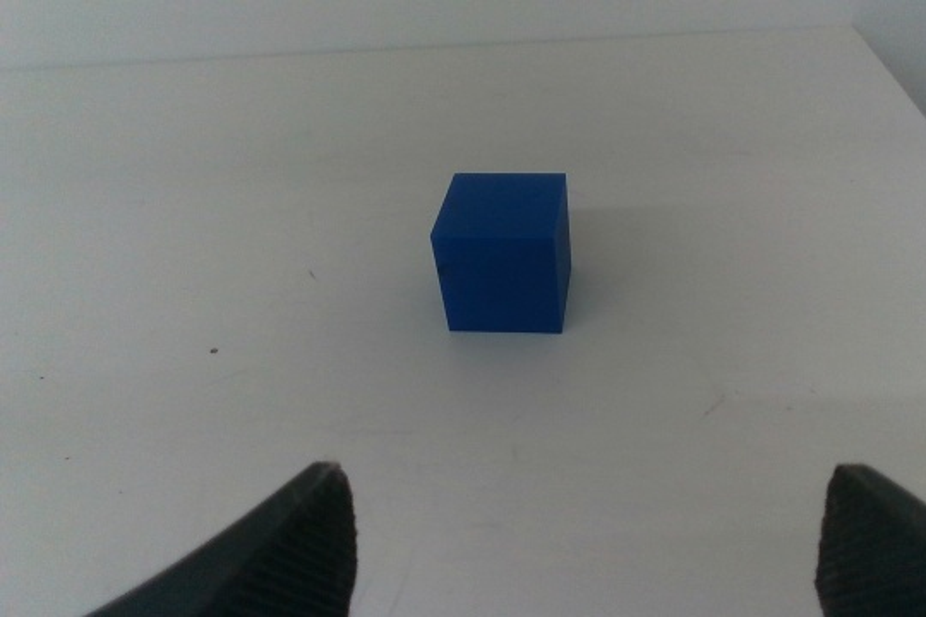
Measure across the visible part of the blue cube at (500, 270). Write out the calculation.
True size ≈ 6.9 cm
Endpoints: (500, 173), (500, 331)
Size in pixels = 331 - 173 = 158 px
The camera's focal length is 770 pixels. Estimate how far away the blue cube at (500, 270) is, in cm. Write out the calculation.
Distance from the camera = focal length * true size / size in pixels = 770 * 6.9 / 158 = 33.6 cm
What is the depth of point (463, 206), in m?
0.325
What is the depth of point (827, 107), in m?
0.486
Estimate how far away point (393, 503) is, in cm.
26.9
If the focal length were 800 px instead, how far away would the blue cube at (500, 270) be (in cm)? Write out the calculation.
Distance from the camera = focal length * true size / size in pixels = 800 * 6.9 / 158 = 34.9 cm
